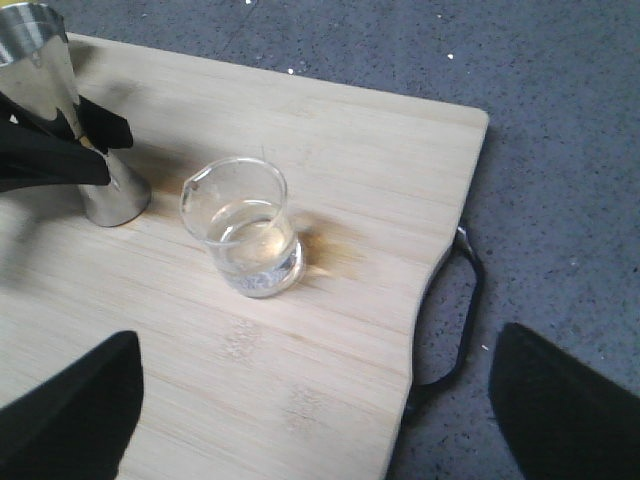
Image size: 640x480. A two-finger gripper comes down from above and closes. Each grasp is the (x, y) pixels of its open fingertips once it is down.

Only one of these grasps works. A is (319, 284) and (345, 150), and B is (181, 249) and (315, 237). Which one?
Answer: B

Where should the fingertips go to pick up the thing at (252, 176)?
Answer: [[181, 262], [313, 202]]

